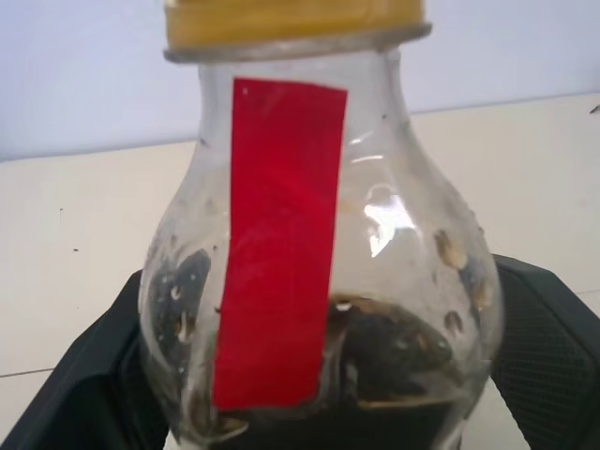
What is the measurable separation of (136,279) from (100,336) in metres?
0.016

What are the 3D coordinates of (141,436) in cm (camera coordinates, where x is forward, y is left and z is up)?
(6.5, 2.8, -3.7)

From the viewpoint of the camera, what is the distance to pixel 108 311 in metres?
0.070

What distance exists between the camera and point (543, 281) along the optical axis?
0.234ft

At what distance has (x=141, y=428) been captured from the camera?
6.5 centimetres

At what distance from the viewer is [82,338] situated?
0.213ft

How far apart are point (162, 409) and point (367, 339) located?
40 mm

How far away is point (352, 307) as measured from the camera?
0.066 metres

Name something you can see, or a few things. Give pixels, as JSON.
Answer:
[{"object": "dark drink", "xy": [384, 370]}]

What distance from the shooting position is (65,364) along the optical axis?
6.1cm

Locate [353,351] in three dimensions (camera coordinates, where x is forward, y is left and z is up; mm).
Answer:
(63, -9, -21)

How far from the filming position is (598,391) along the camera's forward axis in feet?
0.185

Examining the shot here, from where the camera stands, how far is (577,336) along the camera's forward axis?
60 mm
